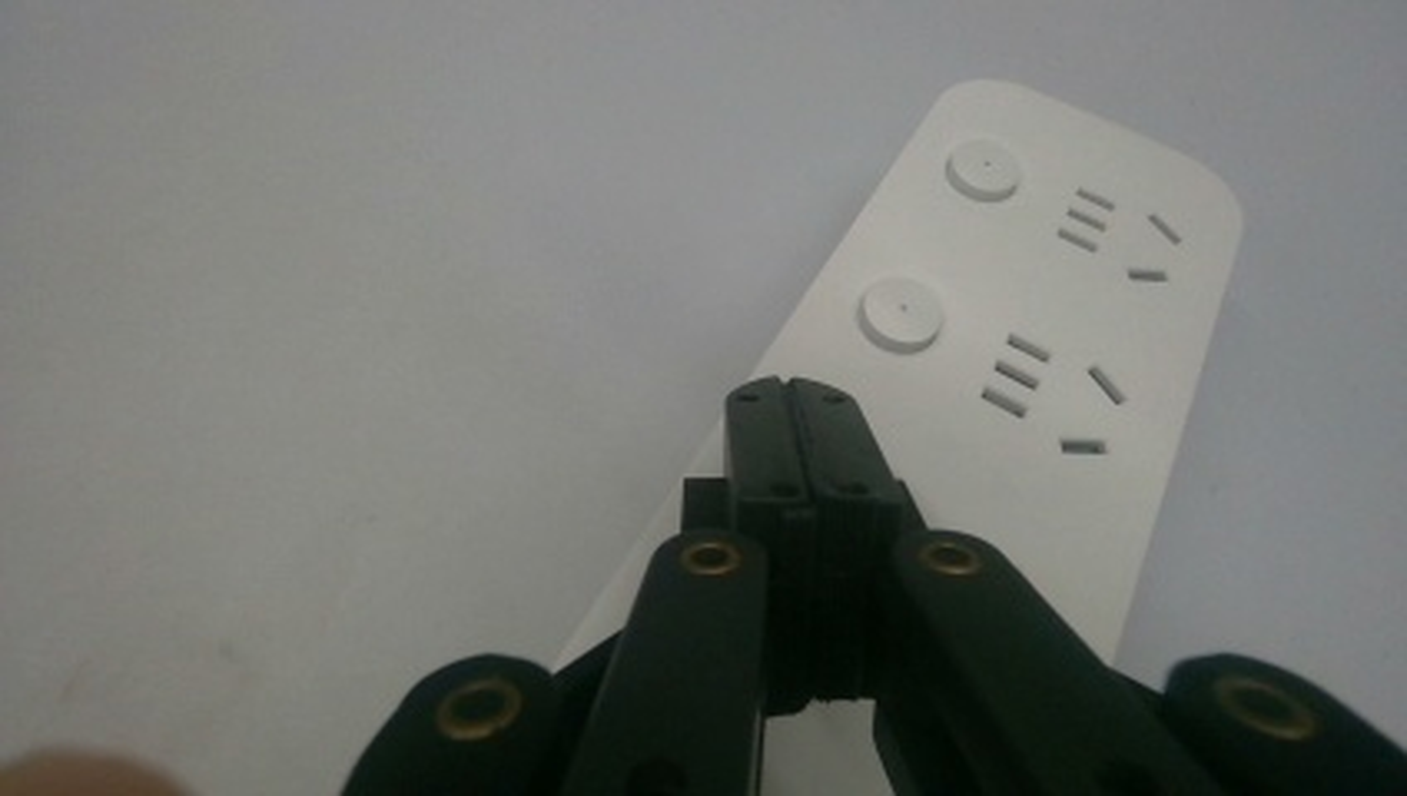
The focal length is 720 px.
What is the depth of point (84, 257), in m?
0.158
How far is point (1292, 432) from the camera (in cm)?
16.0
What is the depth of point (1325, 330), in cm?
17.5
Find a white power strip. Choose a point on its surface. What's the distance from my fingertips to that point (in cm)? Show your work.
Where the fingertips would meet: at (759, 439), depth ~ 11.2 cm
White power strip: at (1003, 316), depth ~ 13.1 cm
Ahead = object depth - fingertip depth = 13.1 - 11.2 = 1.9 cm
Right of the fingertips ~ 4.6 cm
Down from the fingertips ~ -2.1 cm
Total distance = sqrt(ahead**2 + right**2 + down**2) = sqrt(1.9**2 + 4.6**2 + (-2.1)**2) = 5.4 cm
